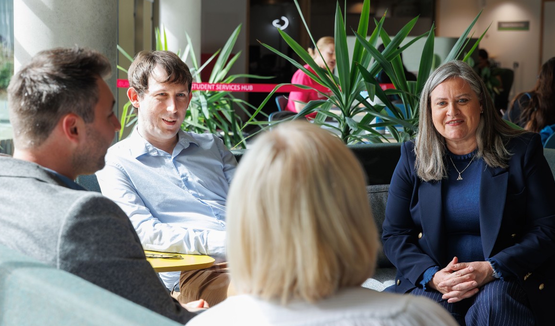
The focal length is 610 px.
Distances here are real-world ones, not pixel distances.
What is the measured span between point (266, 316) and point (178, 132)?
5.48ft

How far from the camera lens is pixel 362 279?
95 cm

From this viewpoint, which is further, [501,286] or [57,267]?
[501,286]

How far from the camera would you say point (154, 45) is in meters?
10.2

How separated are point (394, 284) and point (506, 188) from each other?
678mm

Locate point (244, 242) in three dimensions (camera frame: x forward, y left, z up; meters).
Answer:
(0.91, 0.05, -0.12)

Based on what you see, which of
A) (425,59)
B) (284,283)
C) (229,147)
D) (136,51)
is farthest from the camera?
(136,51)

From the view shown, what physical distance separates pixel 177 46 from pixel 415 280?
19.6 feet

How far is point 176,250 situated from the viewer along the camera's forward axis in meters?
2.09

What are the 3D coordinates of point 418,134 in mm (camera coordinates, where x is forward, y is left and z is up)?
(2375, -547, 111)

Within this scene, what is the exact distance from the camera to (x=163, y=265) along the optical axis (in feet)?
5.51

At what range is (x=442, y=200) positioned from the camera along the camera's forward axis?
223 centimetres

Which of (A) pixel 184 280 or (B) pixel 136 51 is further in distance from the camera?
(B) pixel 136 51

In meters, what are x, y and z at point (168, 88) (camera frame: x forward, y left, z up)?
(2.38, 0.42, 0.29)

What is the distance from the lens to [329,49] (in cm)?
596

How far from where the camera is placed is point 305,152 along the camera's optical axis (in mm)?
900

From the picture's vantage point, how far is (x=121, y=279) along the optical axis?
121 cm

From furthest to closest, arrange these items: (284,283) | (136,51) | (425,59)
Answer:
(136,51) > (425,59) > (284,283)

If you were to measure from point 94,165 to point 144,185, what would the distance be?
0.89 metres

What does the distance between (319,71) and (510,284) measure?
62.4 inches

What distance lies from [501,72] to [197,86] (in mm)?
8138

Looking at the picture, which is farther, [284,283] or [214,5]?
[214,5]

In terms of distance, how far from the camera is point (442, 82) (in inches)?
91.1
